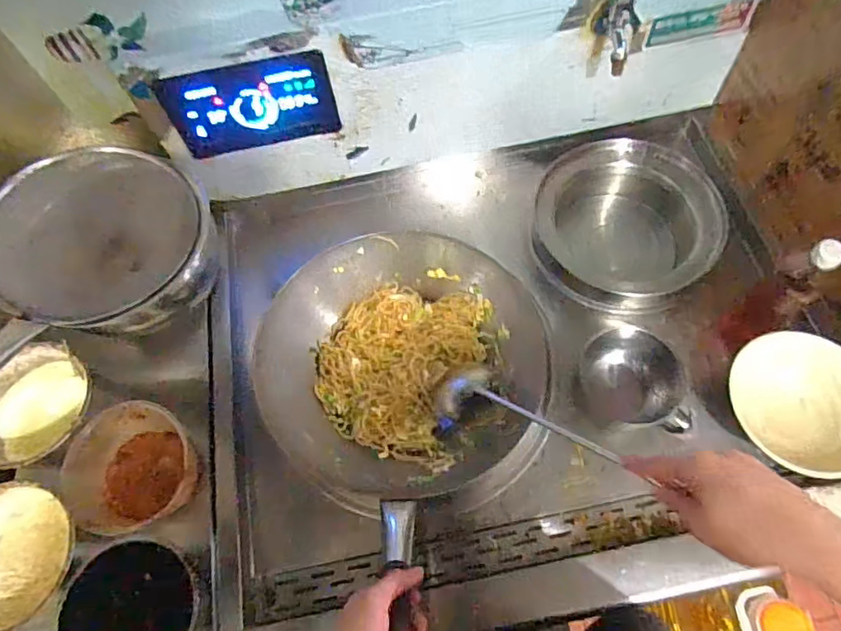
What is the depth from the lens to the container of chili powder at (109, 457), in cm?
75.3
